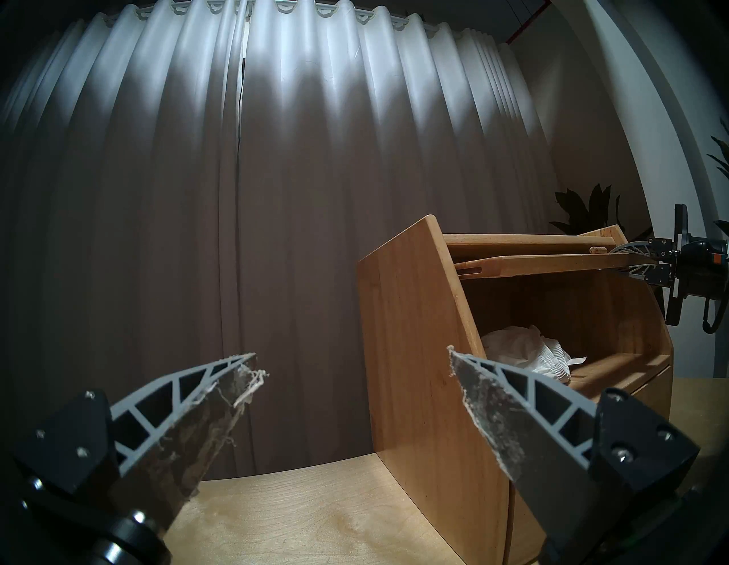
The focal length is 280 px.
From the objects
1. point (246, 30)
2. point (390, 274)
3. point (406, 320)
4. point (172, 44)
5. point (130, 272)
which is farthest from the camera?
point (246, 30)

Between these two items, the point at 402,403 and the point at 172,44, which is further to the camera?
the point at 172,44

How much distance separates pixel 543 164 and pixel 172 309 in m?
2.154

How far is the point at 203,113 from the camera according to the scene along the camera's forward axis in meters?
1.057

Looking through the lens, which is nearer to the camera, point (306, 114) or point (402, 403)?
point (402, 403)

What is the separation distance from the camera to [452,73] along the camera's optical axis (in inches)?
61.43

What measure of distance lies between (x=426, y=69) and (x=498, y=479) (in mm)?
1915

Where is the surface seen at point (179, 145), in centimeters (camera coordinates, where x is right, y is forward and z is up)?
(-73.0, 100.9, 54.6)

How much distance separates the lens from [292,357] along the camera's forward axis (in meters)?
1.032

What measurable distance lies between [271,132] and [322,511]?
1.302 m

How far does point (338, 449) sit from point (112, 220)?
121.8cm

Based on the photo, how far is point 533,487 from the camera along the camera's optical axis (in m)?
0.063

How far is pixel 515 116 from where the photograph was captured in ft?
5.280

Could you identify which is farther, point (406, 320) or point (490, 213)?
point (490, 213)

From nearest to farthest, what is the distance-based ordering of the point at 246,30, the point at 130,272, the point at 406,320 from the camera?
the point at 406,320, the point at 130,272, the point at 246,30

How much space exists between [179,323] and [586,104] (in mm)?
2429

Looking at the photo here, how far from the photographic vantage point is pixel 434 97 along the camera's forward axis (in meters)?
1.458

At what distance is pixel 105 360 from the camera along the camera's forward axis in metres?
0.817

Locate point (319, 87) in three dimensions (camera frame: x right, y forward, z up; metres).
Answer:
(-0.202, 1.263, 0.944)

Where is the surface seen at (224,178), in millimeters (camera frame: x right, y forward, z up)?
(-537, 1044, 404)

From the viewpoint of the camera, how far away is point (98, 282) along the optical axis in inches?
33.30

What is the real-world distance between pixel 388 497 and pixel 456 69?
209.3cm

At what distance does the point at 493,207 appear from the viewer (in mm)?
1395
